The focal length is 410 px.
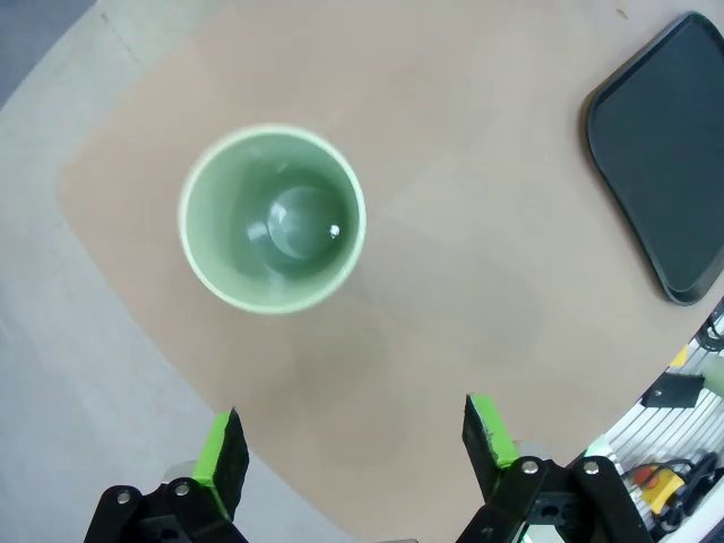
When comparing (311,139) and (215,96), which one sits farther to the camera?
(215,96)

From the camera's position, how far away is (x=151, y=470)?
1183 millimetres

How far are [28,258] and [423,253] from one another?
4.529ft

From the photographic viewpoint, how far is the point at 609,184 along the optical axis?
1.103 ft

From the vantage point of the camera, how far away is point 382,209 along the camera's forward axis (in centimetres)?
34.2

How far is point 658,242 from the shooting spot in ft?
1.147

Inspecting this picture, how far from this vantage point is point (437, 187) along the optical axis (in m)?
0.341

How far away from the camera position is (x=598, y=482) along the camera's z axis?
8.4cm

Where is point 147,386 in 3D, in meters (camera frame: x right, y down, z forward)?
(-0.662, 0.347, 1.139)

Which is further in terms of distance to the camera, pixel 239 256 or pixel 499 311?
pixel 499 311

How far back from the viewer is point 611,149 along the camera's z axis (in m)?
0.338

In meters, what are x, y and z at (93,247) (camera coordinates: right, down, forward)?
(-0.253, -0.027, 0.334)

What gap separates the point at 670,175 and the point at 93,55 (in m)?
1.654

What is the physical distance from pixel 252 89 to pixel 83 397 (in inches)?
51.86

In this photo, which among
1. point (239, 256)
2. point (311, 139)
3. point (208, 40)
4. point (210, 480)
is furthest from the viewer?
point (208, 40)

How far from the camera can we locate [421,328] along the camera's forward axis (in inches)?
14.03

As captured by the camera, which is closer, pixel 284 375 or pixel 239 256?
pixel 239 256

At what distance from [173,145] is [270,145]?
181 mm

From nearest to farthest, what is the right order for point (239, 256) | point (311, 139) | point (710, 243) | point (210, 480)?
point (210, 480), point (311, 139), point (239, 256), point (710, 243)

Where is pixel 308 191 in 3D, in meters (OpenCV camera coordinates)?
(-0.042, -0.070, 0.336)

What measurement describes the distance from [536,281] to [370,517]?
0.294 m

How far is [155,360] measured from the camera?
1.134 meters

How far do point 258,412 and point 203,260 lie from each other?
0.216 metres
